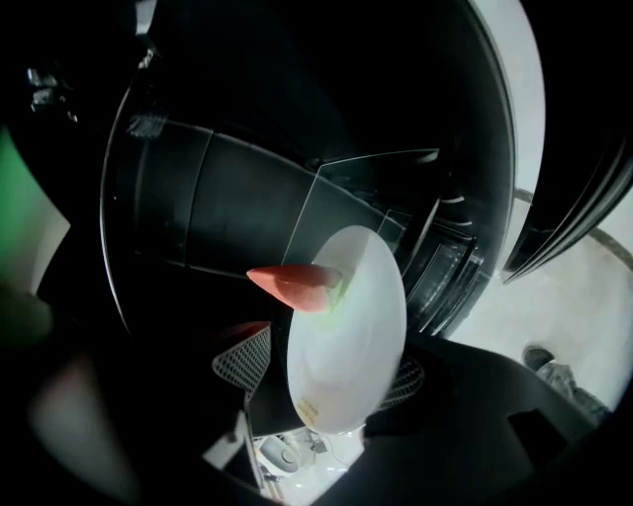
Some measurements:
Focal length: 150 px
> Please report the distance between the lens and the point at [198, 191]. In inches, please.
Depth: 8.2 inches.
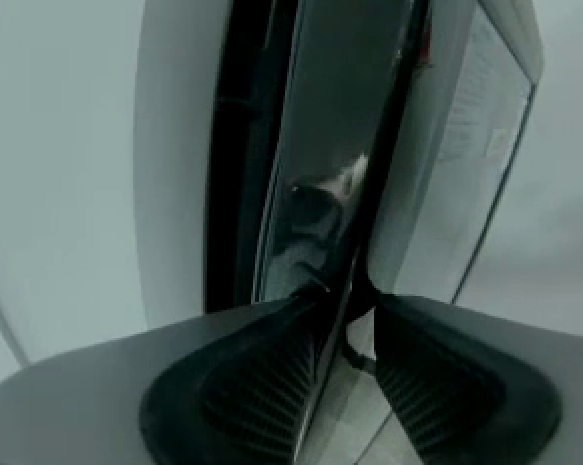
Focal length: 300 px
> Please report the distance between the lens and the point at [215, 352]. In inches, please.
Depth: 2.7 inches.
